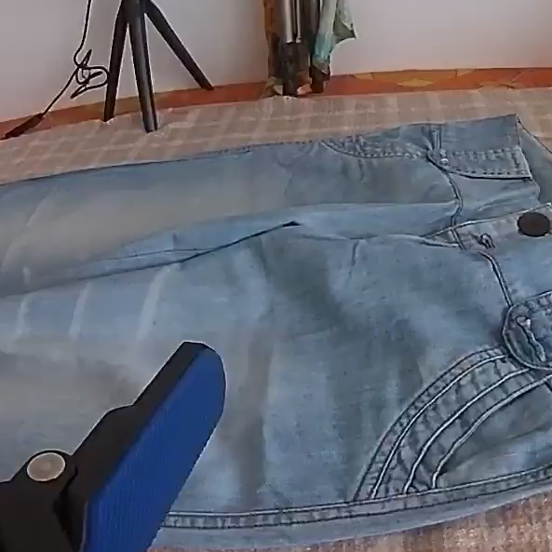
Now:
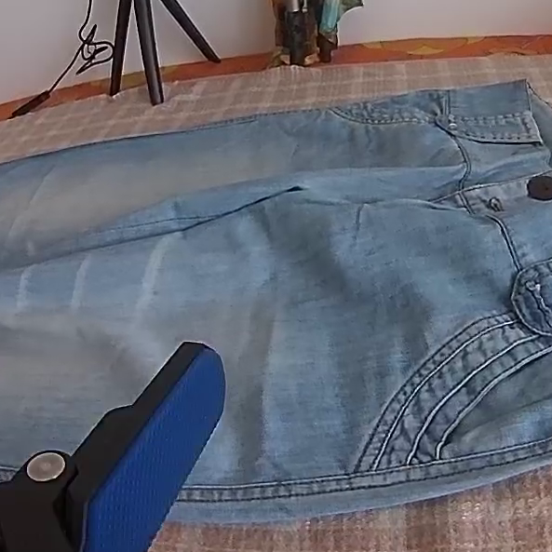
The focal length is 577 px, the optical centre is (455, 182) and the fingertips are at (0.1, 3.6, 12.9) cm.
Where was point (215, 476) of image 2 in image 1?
[217, 504]
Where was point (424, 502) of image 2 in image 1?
[420, 529]
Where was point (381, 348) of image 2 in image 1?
[377, 381]
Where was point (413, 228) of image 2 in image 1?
[407, 264]
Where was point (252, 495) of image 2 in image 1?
[254, 522]
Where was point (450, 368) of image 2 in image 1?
[444, 400]
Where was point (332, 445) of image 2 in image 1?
[331, 474]
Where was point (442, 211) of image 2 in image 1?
[435, 247]
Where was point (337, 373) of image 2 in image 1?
[334, 405]
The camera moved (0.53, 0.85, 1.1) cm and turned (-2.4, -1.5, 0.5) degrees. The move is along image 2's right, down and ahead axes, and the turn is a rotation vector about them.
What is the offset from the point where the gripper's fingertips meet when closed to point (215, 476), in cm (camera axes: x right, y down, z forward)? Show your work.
Match in image 1: (217, 504)
Lens distortion: too large to triangulate
Depth by eye ≈ 24.2 cm
Right of the camera ≈ -12.0 cm
Down from the camera ≈ 14.7 cm
From the fingertips = (right, down, depth) - fingertips = (-12.0, 14.7, 24.2) - (0.1, 3.6, 12.9) = (-12.1, 11.1, 11.3) cm
Is that point where the fingertips would close? no
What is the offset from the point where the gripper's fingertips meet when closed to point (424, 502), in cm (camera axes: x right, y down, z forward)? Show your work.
Match in image 1: (420, 529)
Lens distortion: too large to triangulate
Depth by eye ≈ 24.3 cm
Right of the camera ≈ -1.5 cm
Down from the camera ≈ 15.2 cm
From the fingertips = (right, down, depth) - fingertips = (-1.5, 15.2, 24.3) - (0.1, 3.6, 12.9) = (-1.6, 11.6, 11.4) cm
Is that point where the fingertips would close? no
